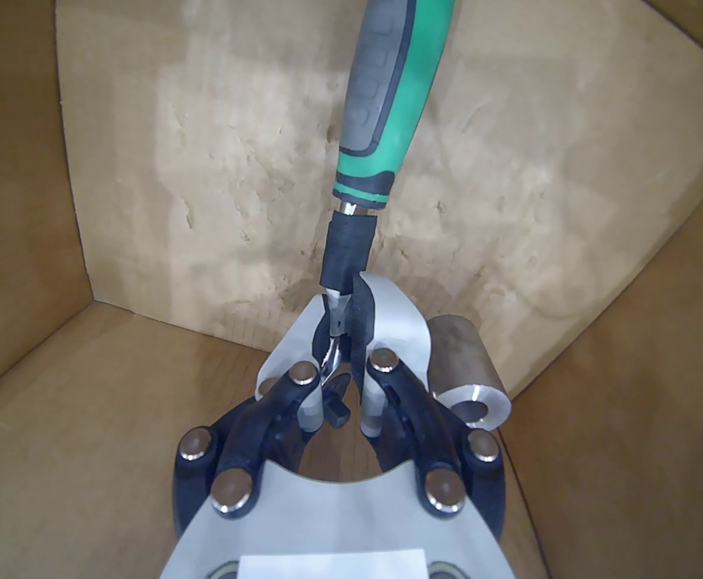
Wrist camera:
Depth to the box at 176,147, please.
14.0cm
Depth reading at the point at 325,171?
14.0cm
Depth to the point at 646,305, please.
14.6cm
What is the distance between the camera and the point at 92,35?
11.2cm
Relative to the point at 613,190, how far back does the point at 524,299 sit?
4.0cm
How far is the point at 524,299 from the box at 176,147?
20.9cm
